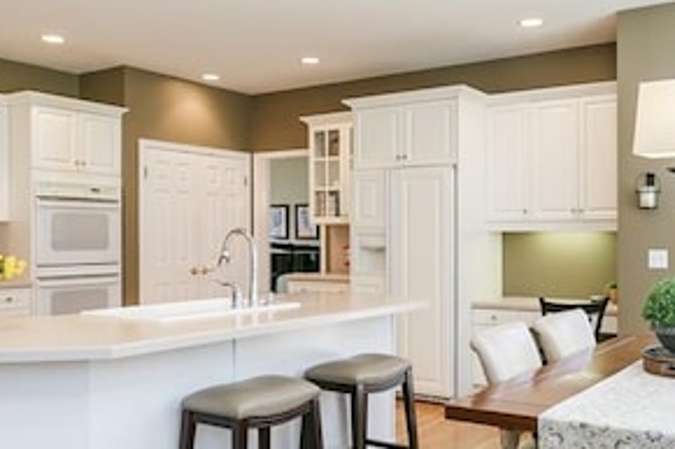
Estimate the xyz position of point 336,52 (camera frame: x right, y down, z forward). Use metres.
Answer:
(0.01, -1.33, 5.80)

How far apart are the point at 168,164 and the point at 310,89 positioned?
1.48 metres

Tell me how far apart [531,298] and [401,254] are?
3.54 ft

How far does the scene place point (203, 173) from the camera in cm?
701

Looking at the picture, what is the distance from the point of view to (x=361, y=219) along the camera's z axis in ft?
19.5

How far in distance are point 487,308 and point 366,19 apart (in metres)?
2.22

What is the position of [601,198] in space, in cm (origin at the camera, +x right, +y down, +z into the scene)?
(185, -18, 504)

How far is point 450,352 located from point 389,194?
1.29 m

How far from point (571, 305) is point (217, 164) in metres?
3.70

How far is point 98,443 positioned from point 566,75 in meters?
4.22

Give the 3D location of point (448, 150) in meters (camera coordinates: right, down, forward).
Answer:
(0.83, -0.55, 5.43)

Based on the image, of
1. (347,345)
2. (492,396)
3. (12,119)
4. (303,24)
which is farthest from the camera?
(12,119)

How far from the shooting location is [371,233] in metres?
5.89

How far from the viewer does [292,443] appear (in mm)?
3445

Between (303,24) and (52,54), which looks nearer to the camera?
(303,24)

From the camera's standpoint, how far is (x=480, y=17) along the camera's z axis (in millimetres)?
4808

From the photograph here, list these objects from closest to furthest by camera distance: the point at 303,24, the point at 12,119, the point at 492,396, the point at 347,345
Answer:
the point at 492,396 → the point at 347,345 → the point at 303,24 → the point at 12,119

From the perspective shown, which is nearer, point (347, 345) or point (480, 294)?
point (347, 345)

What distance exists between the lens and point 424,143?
5.55 metres

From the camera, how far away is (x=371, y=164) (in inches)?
232

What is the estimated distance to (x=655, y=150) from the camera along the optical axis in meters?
2.33

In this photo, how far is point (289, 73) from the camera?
656cm

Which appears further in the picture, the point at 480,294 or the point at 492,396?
the point at 480,294
